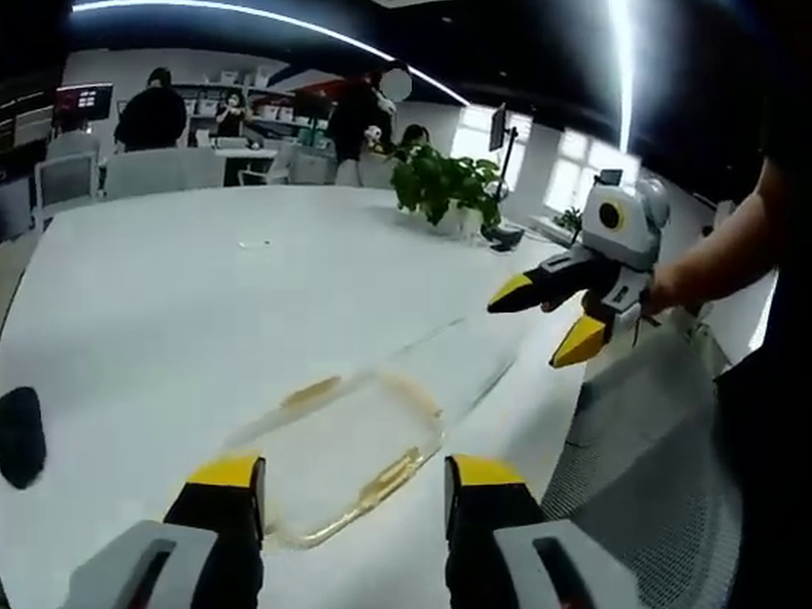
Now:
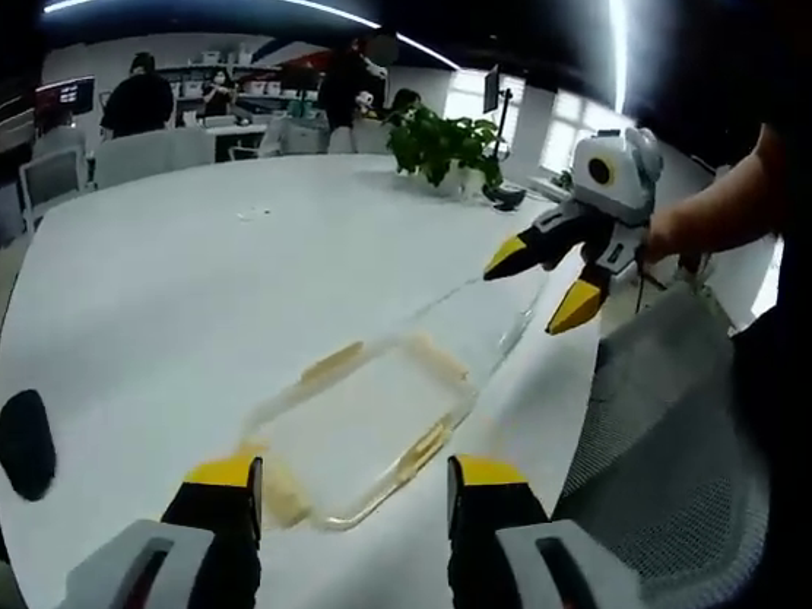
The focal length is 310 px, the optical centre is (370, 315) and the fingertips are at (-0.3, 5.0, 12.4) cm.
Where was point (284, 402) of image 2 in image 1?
[263, 426]
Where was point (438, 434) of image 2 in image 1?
[404, 466]
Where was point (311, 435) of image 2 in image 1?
[285, 459]
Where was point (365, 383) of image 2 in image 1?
[340, 415]
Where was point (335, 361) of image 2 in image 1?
[312, 392]
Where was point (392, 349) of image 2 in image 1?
[367, 386]
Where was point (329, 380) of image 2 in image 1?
[303, 410]
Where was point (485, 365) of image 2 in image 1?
[461, 405]
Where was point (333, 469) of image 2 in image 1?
[303, 491]
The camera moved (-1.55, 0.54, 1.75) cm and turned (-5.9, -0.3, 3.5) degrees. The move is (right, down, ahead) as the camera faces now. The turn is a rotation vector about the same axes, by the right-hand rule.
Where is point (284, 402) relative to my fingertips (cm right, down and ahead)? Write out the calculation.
In image 1: (263, 426)
Lens distortion: too large to triangulate
Depth by eye ≈ 22.6 cm
Right of the camera ≈ -6.6 cm
Down from the camera ≈ 6.7 cm
Offset = (right, down, depth) - fingertips = (-6.6, 6.7, 22.6) - (-0.3, 5.0, 12.4) = (-6.3, 1.7, 10.2) cm
Between the fingers? no
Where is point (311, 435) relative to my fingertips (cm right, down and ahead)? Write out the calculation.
In image 1: (285, 459)
Lens distortion: too large to triangulate
Depth by eye ≈ 20.7 cm
Right of the camera ≈ -4.2 cm
Down from the camera ≈ 8.6 cm
Offset = (right, down, depth) - fingertips = (-4.2, 8.6, 20.7) - (-0.3, 5.0, 12.4) = (-3.9, 3.6, 8.3) cm
Between the fingers? no
